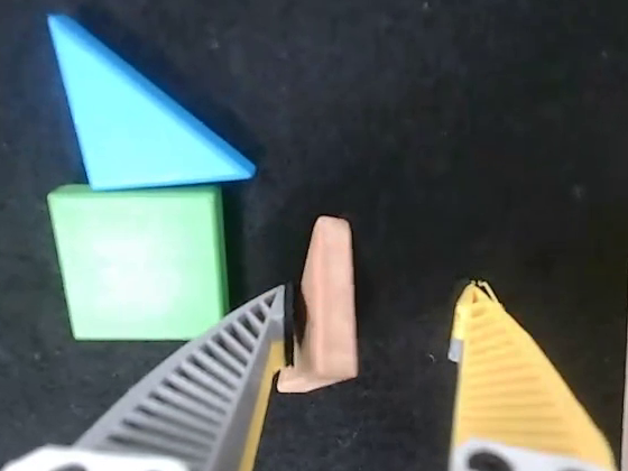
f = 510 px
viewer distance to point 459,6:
98 mm.
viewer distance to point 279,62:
102 mm.
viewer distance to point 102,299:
112 mm.
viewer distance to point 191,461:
77 mm.
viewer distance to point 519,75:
102 mm.
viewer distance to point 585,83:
103 mm.
